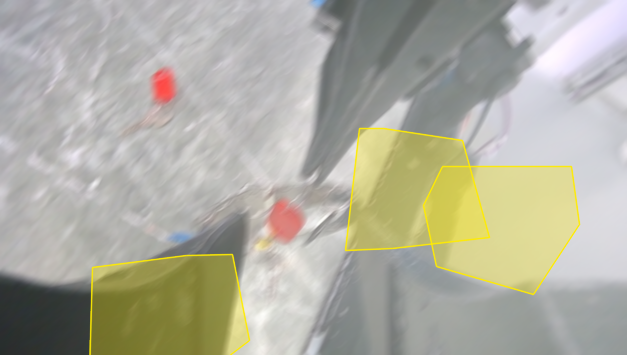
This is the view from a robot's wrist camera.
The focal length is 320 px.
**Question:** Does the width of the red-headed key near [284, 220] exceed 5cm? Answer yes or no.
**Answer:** no

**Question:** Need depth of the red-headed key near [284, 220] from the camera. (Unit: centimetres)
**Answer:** 19.1cm

